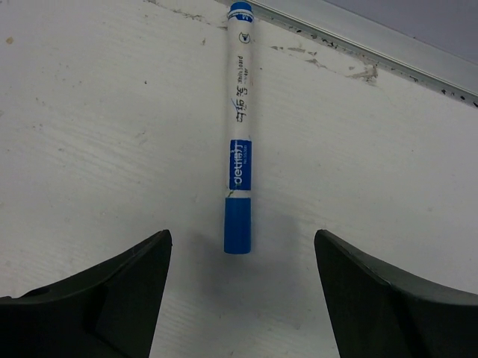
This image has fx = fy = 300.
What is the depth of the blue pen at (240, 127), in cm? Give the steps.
True span: about 1.3 cm
Endpoints: (228, 127), (250, 128)
Span in the image = sqrt((250 - 228)^2 + (128 - 127)^2) = 22 px
Depth = focal length * true span / span in the image = 300 * 1.3 / 22 = 17.7 cm
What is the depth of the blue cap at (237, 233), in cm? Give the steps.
True span: about 3.1 cm
Endpoints: (237, 198), (237, 253)
Span in the image = 253 - 198 = 55 px
Depth = focal length * true span / span in the image = 300 * 3.1 / 55 = 16.9 cm
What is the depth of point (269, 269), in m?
0.176
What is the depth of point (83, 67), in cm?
17.4
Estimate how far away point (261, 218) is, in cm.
17.6
